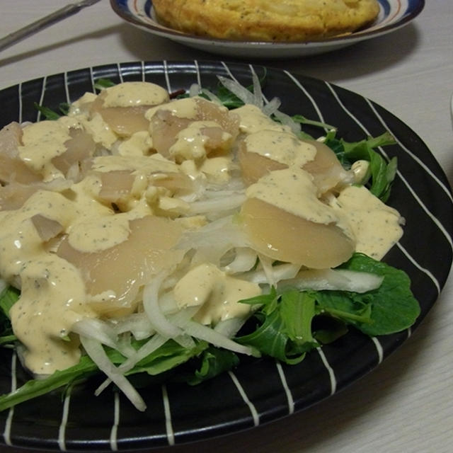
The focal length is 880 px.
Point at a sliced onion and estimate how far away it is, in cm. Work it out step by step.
Location: (335, 280)
Edges: (282, 282), (381, 281)
Size in pixels = √((381 − 282)² + (282 − 281)²) = 99 px
Physical size ≈ 4.5 cm
Distance from the camera = focal length × physical size / size in pixels = 880 × 4.5 / 99 = 40.0 cm
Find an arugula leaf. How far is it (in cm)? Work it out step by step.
Location: (384, 298)
Edges: (362, 253), (399, 331)
Size in pixels = √((399 − 362)² + (331 − 253)²) = 86 px
Physical size ≈ 3.7 cm
Distance from the camera = focal length × physical size / size in pixels = 880 × 3.7 / 86 = 37.9 cm
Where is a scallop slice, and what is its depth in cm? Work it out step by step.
Location: (126, 264)
Edges: (86, 289), (181, 228)
Size in pixels = √((181 − 86)² + (289 − 228)²) = 113 px
Physical size ≈ 5.0 cm
Distance from the camera = focal length × physical size / size in pixels = 880 × 5.0 / 113 = 38.9 cm
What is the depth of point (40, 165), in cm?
45.2
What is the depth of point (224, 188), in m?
0.448
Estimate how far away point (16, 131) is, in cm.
47.1
